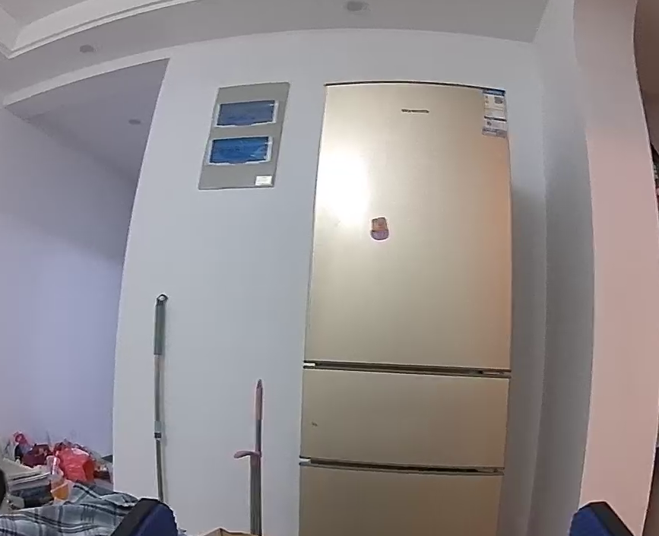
(1) From the camera's viewpoint, is the point at (x=613, y=387) closer in than the point at (x=555, y=58)?
Solution: yes
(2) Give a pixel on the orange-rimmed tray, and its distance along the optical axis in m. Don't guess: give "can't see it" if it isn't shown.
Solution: can't see it
(3) Find a gold fridge. Give the pixel, then the depth in m. Don't guess: give "can't see it" if it isn't shown.
Solution: (x=410, y=332), 1.13 m
